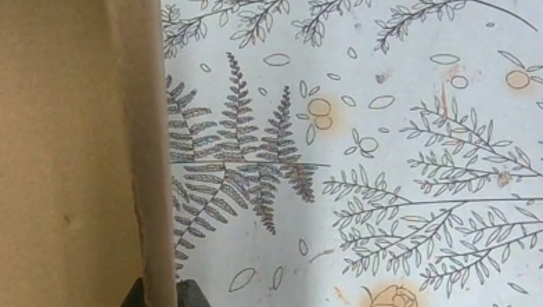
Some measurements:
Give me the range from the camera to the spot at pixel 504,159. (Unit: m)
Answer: The spot at pixel 504,159 sits about 0.248 metres away.
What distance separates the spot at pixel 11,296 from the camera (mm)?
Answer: 154 millimetres or so.
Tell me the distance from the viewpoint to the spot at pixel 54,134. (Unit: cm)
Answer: Somewhere near 14.3 centimetres.
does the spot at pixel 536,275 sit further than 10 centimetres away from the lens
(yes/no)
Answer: yes
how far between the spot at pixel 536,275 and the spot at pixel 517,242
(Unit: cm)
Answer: My estimate is 1.4 centimetres.
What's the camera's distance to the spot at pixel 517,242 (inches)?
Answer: It's 9.3 inches away.
